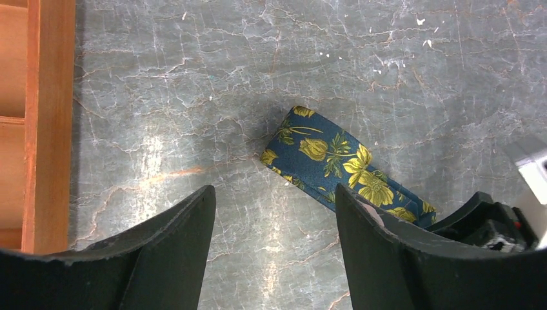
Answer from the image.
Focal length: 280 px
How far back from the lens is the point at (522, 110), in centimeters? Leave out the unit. 34.9
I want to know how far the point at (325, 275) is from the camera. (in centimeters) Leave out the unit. 29.0
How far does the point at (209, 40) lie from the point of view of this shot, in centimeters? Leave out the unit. 24.4
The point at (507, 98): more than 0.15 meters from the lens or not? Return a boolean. true
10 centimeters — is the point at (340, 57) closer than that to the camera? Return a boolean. false
